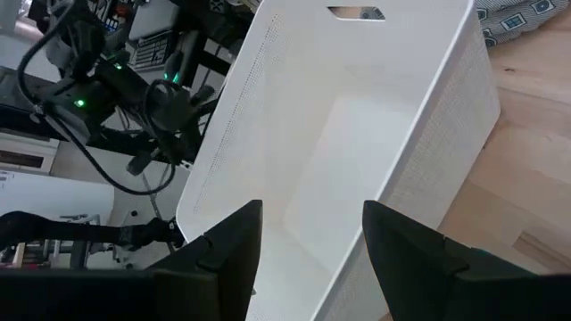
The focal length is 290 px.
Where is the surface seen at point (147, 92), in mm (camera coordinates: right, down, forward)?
(-193, -98, 405)

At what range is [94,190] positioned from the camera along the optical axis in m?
2.351

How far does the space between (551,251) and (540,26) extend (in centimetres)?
26.6

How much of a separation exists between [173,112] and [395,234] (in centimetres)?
38.7

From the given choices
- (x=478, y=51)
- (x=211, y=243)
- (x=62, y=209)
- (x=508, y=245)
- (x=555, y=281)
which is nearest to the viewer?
(x=555, y=281)

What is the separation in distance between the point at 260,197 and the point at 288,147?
10.7 centimetres

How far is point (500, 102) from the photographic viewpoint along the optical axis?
1.198 feet

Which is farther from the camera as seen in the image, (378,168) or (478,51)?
(378,168)

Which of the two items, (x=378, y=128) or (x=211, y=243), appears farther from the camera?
(x=378, y=128)

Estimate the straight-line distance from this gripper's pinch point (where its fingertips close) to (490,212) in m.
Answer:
0.340

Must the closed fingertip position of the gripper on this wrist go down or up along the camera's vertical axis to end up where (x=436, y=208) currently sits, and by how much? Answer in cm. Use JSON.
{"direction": "down", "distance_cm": 3.4}

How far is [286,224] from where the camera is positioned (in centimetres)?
56.4

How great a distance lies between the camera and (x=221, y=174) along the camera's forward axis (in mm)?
480

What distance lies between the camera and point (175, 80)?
1.044 metres

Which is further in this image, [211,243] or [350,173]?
[350,173]

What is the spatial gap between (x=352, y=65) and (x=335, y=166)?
0.552 feet

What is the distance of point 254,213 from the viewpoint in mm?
91

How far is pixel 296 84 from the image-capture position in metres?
0.472

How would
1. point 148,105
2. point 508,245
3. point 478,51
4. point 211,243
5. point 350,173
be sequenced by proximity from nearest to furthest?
point 211,243 < point 478,51 < point 508,245 < point 148,105 < point 350,173

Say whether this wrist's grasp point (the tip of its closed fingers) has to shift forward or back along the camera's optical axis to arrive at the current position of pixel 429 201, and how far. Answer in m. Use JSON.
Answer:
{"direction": "forward", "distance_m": 0.193}

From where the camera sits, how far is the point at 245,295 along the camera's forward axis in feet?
0.271

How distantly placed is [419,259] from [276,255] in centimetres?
42.8

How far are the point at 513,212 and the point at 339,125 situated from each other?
278 mm

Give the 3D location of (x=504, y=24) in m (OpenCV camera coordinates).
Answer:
(0.263, -0.166, 0.346)

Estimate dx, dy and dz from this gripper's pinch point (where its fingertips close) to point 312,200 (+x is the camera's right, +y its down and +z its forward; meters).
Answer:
(0.038, 0.050, 0.419)

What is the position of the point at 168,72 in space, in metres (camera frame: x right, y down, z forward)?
(-0.431, -0.330, 1.062)

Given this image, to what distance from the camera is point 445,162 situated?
283 millimetres
